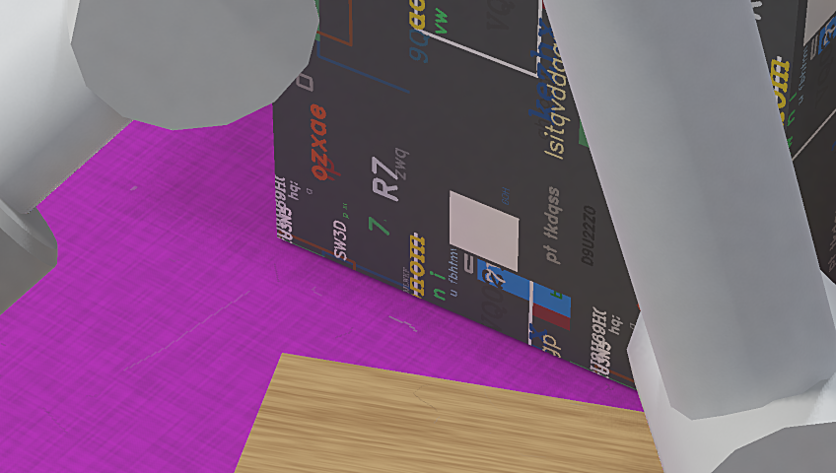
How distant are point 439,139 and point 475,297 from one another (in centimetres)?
6.3

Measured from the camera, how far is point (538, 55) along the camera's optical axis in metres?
1.009

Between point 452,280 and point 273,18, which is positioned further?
point 452,280

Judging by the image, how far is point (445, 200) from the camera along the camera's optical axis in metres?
1.071

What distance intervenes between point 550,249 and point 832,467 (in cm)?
27.4

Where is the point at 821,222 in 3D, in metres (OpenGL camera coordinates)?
(0.127, 0.005, -1.030)

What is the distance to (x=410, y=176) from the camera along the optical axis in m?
1.074

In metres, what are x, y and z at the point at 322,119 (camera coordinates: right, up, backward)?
(-0.032, 0.039, -1.082)

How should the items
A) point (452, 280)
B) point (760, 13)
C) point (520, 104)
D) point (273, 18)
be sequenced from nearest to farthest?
point (273, 18), point (760, 13), point (520, 104), point (452, 280)

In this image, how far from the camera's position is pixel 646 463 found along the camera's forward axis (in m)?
1.047

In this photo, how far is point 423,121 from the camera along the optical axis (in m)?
1.055

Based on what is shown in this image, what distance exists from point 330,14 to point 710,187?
330 millimetres

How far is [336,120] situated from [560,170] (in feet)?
0.285

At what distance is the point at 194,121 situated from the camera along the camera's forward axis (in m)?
0.784

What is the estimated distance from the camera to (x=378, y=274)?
1111mm

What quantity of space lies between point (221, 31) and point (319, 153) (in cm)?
32.6

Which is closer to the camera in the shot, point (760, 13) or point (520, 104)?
point (760, 13)

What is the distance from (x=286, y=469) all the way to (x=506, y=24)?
0.526ft

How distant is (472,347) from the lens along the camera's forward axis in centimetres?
109.1

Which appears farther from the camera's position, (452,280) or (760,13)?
(452,280)

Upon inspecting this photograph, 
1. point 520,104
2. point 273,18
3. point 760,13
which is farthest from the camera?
point 520,104

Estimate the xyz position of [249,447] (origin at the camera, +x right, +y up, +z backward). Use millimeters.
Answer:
(-54, -68, -1052)

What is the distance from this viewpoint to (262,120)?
1183mm
